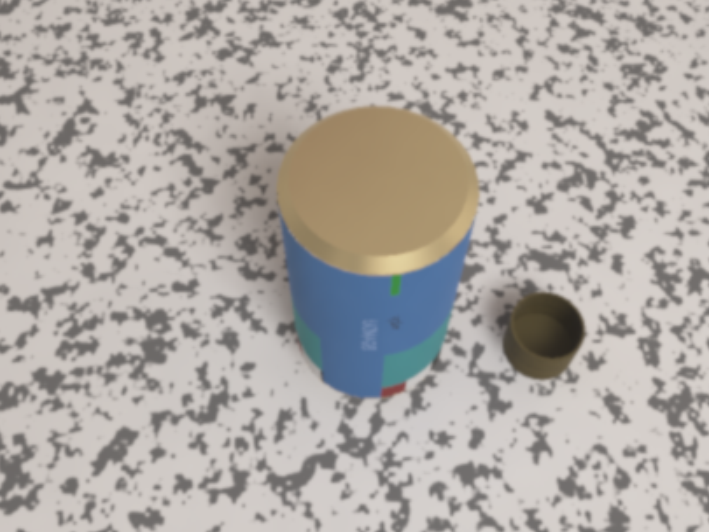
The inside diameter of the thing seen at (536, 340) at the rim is 0.03 m.
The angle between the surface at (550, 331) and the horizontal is 1°.
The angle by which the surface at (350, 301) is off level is 90°.
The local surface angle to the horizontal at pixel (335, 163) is 0°.
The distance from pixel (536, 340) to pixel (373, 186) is 0.14 m.
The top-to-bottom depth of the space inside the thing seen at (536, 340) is 0.02 m.
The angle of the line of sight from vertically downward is 28°.
